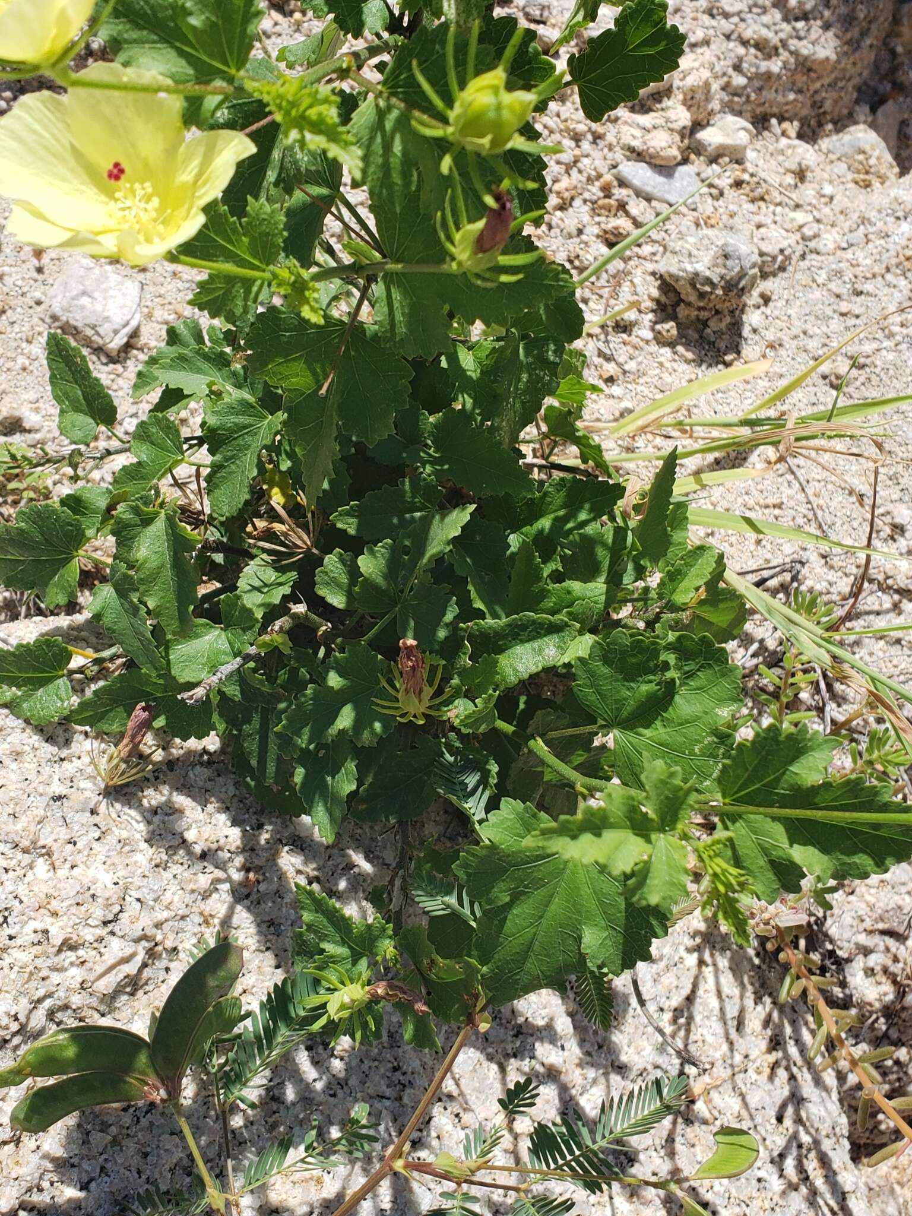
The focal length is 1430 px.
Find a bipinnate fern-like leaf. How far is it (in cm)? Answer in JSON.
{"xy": [605, 1131], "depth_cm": 38.0}
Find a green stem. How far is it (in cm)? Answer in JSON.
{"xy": [583, 1176], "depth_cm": 36.8}
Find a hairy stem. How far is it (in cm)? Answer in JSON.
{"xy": [253, 652], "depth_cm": 41.9}
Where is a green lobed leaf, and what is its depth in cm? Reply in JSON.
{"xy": [545, 911], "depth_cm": 34.1}
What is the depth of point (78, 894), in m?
0.402
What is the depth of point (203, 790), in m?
0.427
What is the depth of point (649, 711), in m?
0.363
